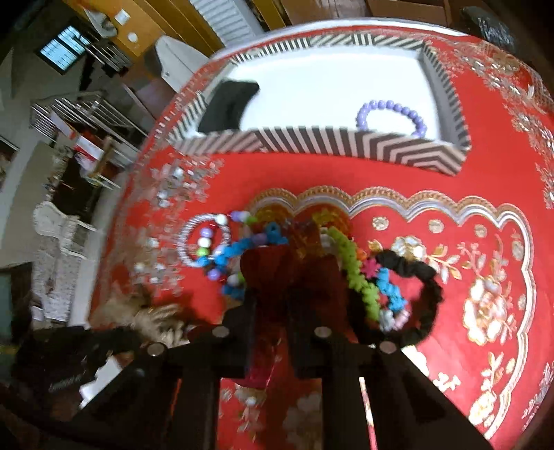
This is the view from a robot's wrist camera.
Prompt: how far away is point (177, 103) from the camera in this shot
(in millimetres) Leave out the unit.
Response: 392

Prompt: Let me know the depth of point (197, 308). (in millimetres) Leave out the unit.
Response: 181

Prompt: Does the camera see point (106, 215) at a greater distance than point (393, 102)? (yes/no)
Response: yes

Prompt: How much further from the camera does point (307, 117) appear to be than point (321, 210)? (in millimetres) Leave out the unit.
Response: 38

